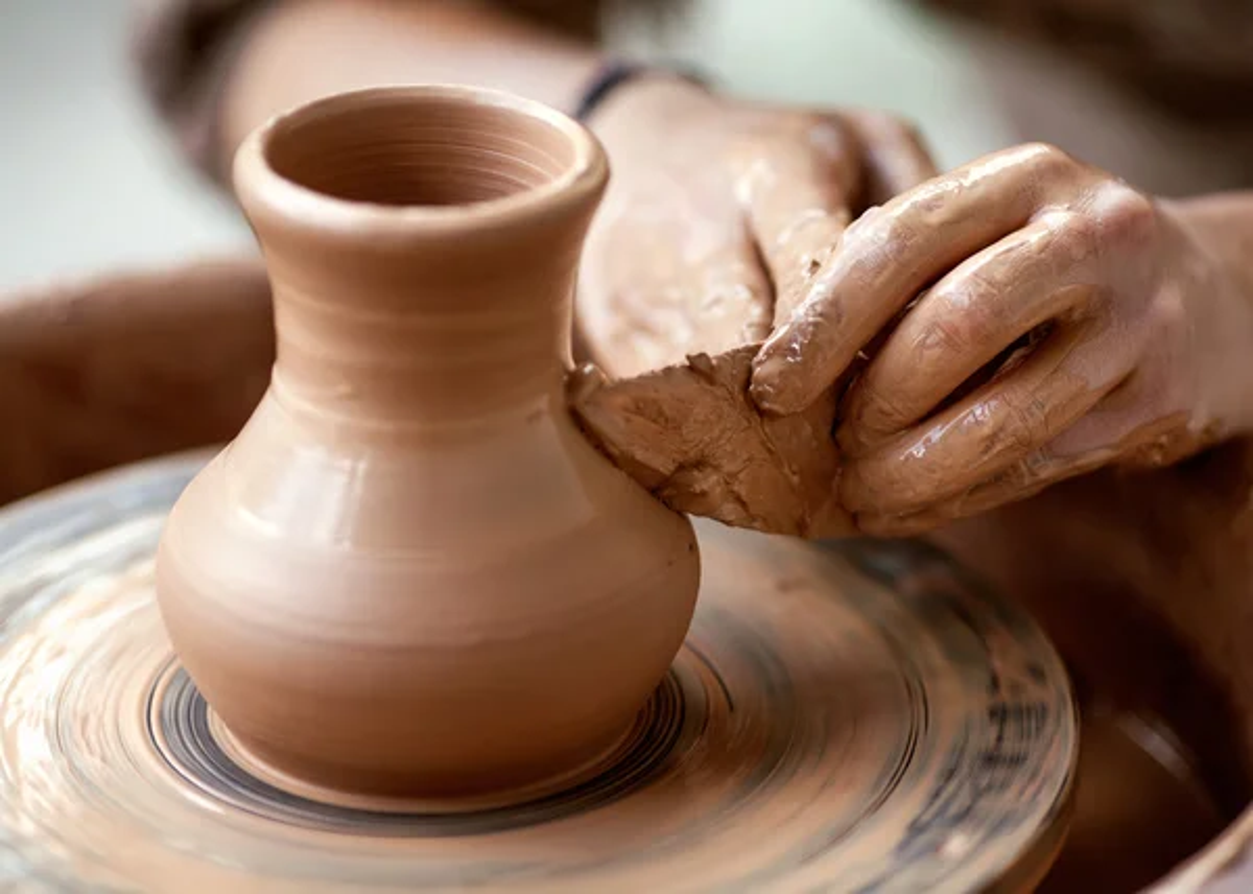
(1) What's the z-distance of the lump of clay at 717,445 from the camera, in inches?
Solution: 20 inches
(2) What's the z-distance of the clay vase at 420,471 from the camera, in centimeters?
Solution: 47 centimeters
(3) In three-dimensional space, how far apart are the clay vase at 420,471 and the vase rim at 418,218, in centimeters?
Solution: 5 centimeters
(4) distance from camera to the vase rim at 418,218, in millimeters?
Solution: 448 millimeters
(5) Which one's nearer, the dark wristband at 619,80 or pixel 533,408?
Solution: pixel 533,408
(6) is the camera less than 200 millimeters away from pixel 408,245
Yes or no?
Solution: no
